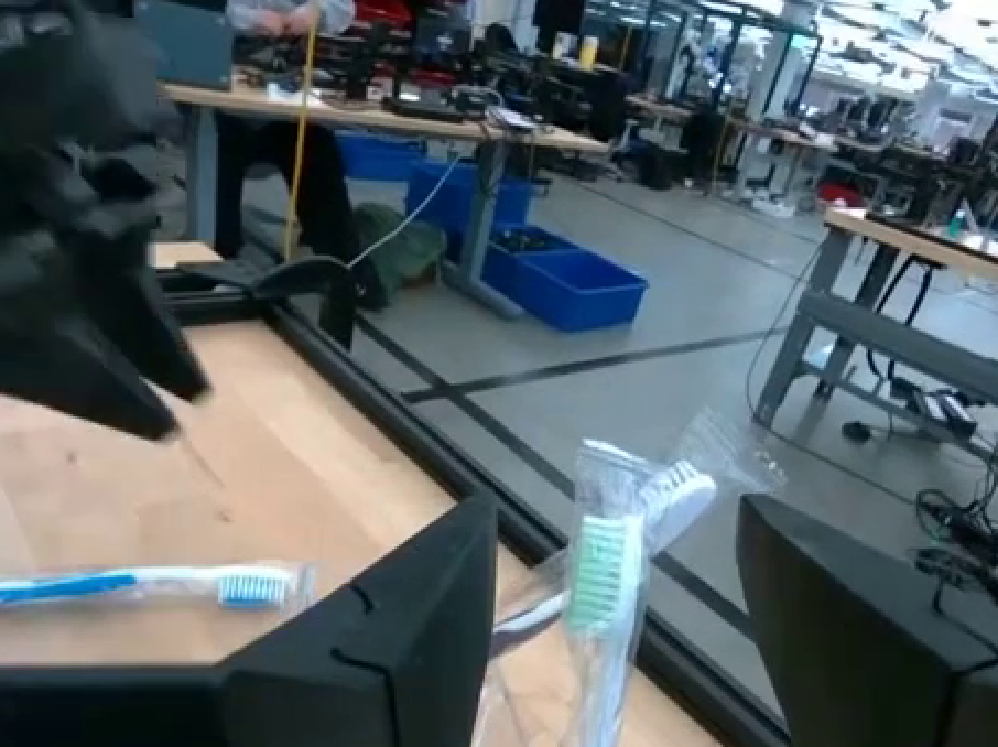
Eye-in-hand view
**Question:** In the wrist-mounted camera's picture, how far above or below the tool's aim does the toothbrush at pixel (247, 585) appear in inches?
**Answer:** Jog 5.5 inches down.

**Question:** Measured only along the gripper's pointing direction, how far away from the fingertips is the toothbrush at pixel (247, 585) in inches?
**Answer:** I'd say 7.1 inches.

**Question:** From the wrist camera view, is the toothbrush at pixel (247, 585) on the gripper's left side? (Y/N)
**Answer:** Y

